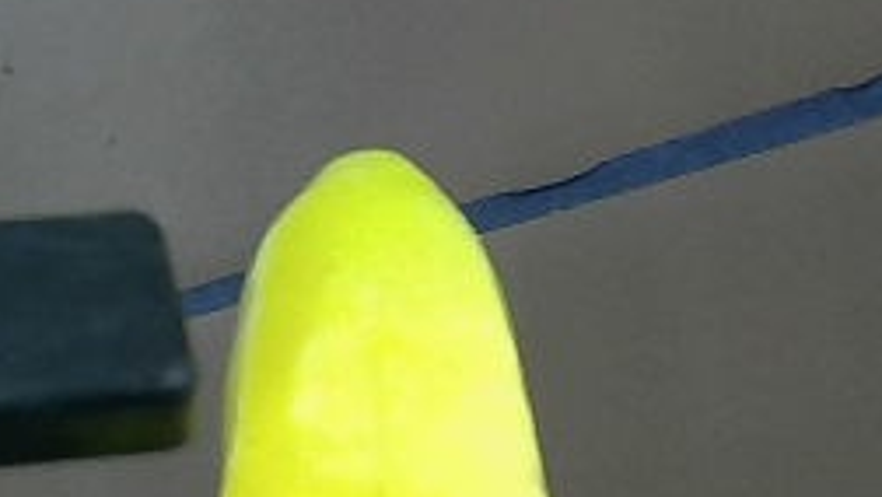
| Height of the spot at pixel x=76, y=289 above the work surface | 243 millimeters. |
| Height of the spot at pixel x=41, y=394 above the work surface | 247 millimeters. |
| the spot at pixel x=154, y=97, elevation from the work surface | 0 millimeters. |
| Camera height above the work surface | 334 millimeters. |
